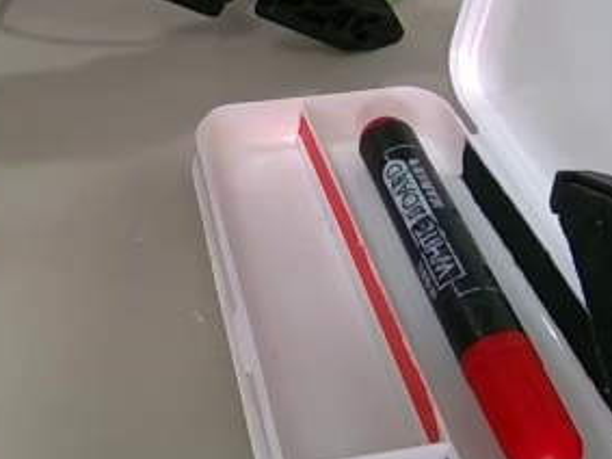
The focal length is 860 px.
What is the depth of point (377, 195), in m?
0.283
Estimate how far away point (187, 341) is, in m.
0.245
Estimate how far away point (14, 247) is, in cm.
28.1
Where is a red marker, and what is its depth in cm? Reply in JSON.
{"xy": [537, 434], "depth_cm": 19.6}
